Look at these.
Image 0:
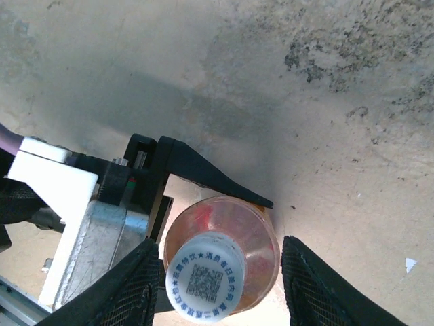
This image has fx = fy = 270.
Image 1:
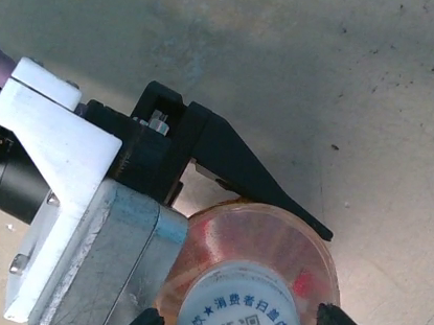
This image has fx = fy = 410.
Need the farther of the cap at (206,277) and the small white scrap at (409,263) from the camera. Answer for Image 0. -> small white scrap
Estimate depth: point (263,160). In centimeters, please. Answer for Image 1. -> 27.7
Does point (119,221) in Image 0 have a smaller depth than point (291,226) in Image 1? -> yes
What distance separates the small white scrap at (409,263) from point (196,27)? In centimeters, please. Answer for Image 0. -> 33.1
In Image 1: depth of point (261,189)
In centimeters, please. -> 16.6
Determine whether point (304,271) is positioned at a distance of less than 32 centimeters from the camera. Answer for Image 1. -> yes
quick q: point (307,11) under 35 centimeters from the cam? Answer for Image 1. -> yes
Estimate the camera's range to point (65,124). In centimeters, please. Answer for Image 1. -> 9.8
